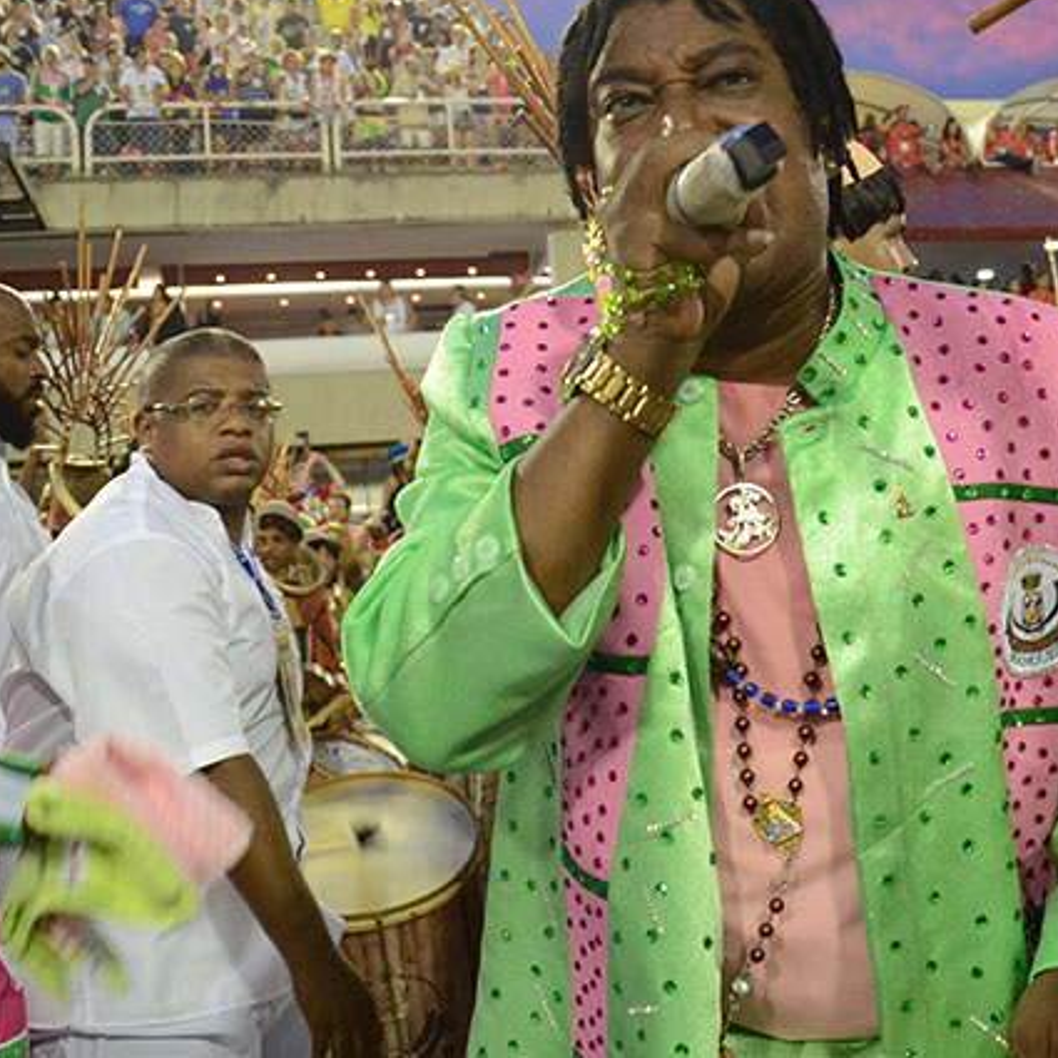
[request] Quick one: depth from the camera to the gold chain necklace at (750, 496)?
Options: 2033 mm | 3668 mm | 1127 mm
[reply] 1127 mm
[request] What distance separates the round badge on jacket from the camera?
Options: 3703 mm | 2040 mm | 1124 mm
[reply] 1124 mm
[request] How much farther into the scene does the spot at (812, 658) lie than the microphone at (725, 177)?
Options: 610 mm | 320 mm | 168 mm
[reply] 168 mm
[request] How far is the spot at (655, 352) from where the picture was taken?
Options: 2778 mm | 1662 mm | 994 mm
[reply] 994 mm
